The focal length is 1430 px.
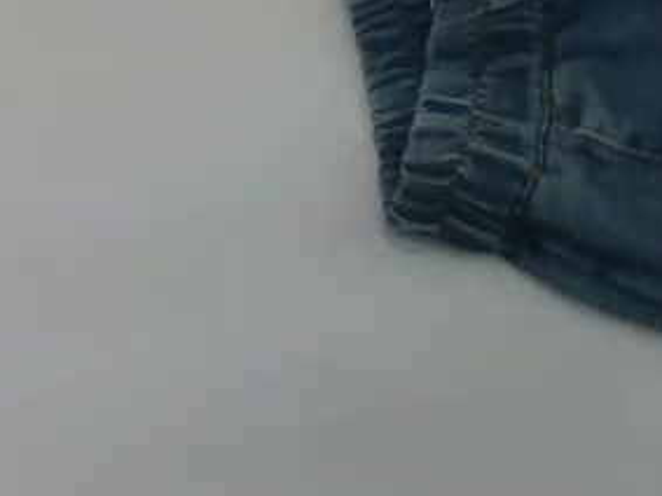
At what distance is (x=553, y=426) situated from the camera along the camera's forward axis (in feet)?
1.43

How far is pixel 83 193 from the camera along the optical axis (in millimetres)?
501

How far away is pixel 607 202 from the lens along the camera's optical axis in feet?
1.48

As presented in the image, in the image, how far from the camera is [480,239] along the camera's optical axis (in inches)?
18.13

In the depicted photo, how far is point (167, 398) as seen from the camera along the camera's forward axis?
0.45 m

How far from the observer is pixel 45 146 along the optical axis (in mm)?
514

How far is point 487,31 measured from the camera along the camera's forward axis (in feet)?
1.57

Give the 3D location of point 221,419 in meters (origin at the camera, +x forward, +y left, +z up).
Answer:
(0.447, 0.034, -0.054)

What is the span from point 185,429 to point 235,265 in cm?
6.2

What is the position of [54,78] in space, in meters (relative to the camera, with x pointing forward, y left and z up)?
(0.531, 0.098, 0.061)

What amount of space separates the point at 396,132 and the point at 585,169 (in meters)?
0.07

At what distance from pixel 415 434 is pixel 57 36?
210mm

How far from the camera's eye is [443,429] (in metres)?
0.44

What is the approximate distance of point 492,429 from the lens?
0.44 meters

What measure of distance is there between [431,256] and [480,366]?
1.79 inches

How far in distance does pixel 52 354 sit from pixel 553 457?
0.16 meters

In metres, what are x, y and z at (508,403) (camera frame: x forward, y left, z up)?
(0.441, -0.055, -0.048)

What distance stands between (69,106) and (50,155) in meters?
0.02
